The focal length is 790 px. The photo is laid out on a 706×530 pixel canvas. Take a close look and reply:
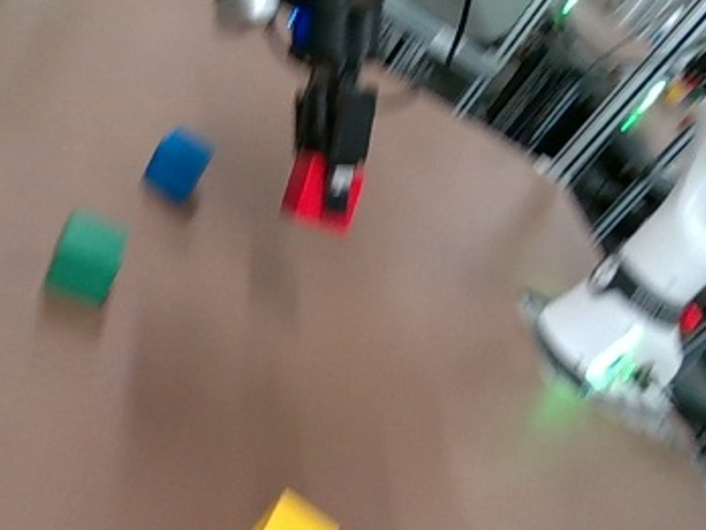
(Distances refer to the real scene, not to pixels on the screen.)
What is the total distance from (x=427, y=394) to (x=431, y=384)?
21mm

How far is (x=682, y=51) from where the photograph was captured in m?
1.661

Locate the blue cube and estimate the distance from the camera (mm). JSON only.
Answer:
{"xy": [173, 165], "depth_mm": 820}

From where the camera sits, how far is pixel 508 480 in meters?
0.802

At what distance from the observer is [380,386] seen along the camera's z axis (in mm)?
791

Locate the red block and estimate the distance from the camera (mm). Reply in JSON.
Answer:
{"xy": [315, 181], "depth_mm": 665}

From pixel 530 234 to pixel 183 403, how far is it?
0.896 m

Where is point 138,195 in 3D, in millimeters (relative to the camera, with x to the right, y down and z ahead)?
(-218, -69, 796)

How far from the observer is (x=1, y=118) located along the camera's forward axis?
2.487 ft

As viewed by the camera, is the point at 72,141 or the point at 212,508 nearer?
the point at 212,508

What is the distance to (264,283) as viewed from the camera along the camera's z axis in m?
0.809

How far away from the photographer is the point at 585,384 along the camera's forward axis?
3.496ft

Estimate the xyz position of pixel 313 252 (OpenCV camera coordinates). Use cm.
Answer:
(-4.7, -1.2, 91.4)

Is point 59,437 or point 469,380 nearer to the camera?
point 59,437

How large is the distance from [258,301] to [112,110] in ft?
0.979

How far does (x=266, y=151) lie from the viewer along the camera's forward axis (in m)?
1.037

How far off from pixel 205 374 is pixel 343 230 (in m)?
0.384

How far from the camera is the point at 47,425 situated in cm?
52.5

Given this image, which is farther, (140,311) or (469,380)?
(469,380)
